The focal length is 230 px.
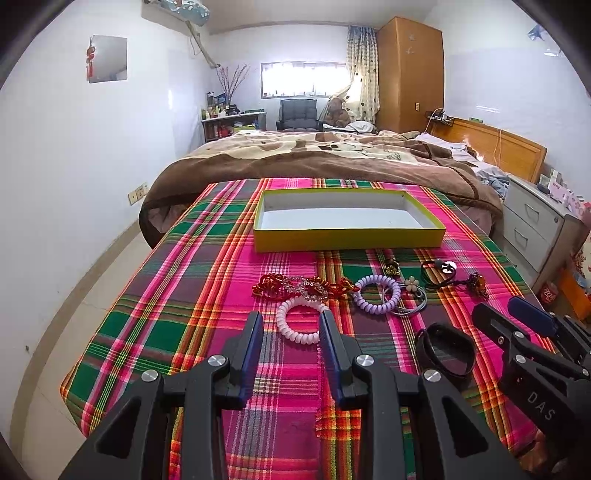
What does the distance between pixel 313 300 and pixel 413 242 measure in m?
0.18

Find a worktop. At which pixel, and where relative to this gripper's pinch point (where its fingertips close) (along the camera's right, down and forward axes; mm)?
[207,280], offset (-100, -9, 122)

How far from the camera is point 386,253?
0.29 meters

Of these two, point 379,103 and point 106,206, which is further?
point 379,103

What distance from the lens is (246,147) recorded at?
969mm

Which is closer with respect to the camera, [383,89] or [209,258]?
[209,258]

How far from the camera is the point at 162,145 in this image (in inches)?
63.28

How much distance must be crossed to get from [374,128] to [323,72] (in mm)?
1054

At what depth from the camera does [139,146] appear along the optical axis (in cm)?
129.9

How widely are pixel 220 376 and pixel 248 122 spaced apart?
9.765ft

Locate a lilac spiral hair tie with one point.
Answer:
(377,294)

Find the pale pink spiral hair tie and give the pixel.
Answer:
(300, 320)

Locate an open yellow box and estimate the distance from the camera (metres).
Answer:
(349, 236), 0.282 metres

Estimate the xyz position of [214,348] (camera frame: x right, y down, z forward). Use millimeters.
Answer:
(-70, 80, 181)

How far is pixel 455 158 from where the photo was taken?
3.873 ft

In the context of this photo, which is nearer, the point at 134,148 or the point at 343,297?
the point at 343,297

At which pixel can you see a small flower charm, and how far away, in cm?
[411,284], 22.4 cm

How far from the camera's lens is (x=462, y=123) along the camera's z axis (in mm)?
1329

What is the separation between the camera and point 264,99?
8.096 ft

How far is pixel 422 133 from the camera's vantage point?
1.74 m

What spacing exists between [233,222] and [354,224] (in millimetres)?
198

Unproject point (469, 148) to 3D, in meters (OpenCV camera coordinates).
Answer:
(1.461, -0.911, 1.282)
